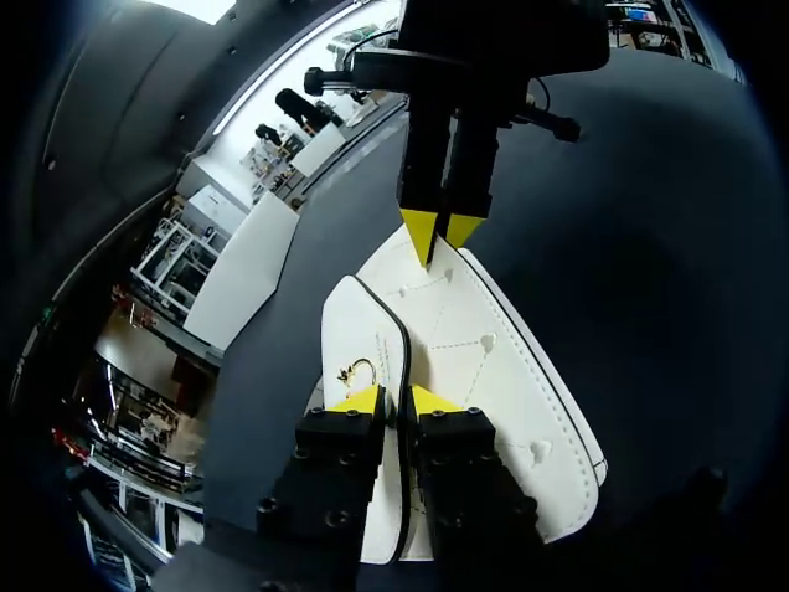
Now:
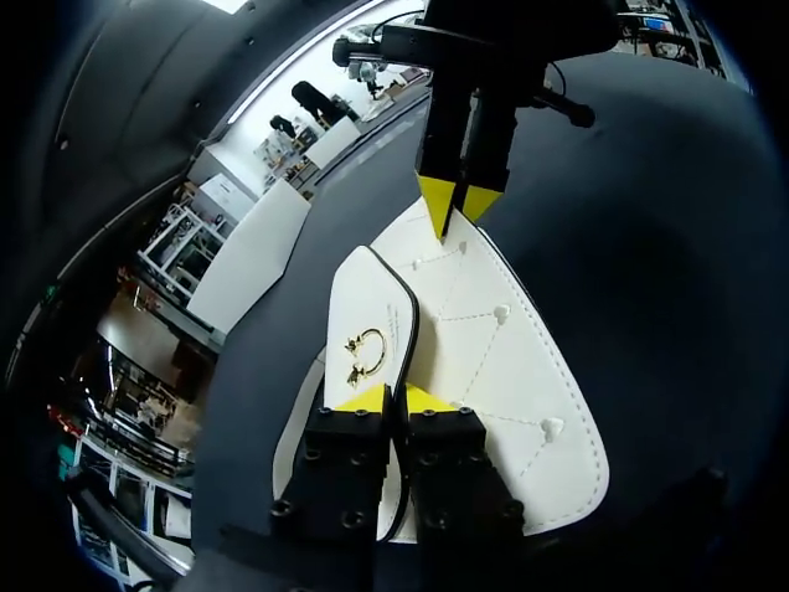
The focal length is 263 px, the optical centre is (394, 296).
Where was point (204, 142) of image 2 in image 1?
[190, 154]
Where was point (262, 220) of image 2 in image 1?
[252, 234]
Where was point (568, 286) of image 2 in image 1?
[554, 298]
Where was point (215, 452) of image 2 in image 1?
[223, 468]
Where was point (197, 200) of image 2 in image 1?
[187, 213]
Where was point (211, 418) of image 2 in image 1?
[215, 433]
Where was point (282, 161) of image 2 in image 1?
[269, 170]
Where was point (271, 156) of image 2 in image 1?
[257, 165]
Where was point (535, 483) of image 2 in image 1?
hidden
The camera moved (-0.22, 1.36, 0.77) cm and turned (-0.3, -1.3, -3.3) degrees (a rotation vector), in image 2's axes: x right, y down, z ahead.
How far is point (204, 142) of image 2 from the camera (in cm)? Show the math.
Same point in image 1: (190, 154)
Lens distortion: too large to triangulate
Depth by eye ≈ 396.9 cm
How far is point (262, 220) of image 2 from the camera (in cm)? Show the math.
Same point in image 1: (252, 234)
Lens distortion: too large to triangulate
Depth by eye ≈ 55.7 cm
